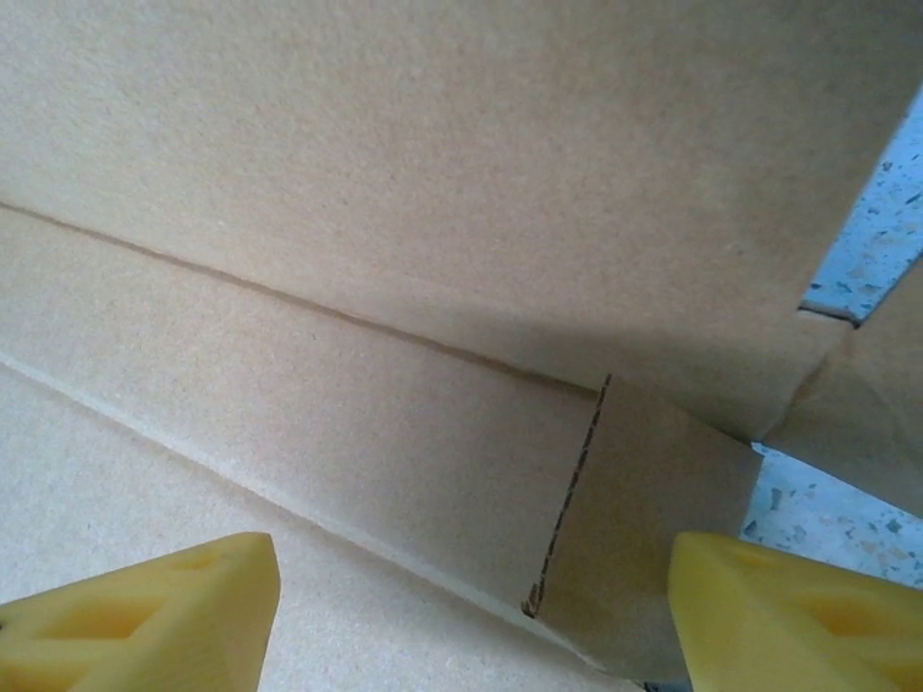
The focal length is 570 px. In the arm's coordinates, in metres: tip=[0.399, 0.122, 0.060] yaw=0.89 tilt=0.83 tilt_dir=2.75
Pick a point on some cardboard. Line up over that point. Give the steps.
Cardboard: pixel (658, 476)
Going straight down, the gripper lands at: (509, 556)
Gap right in the image ≈ 0.031 m
Gap up in the image ≈ 0.013 m
Image right, in the arm's axes = (cos(yaw), sin(yaw)) = (cos(0.89), sin(0.89)) = (0.629, 0.777)
Image up, in the arm's axes = (-sin(yaw), cos(yaw)) = (-0.777, 0.629)
Move = gap right · image right + gap up · image up = 0.031 · (0.629, 0.777) + 0.013 · (-0.777, 0.629) = (0.009, 0.032) m
Goal = tip + move = (0.399, 0.122) + (0.009, 0.032) = (0.408, 0.154) m
Distance to move = √(0.009² + 0.032²) = 0.033 m
Already lined up (within 0.02 m)? 0.033 ≥ 0.02, so no
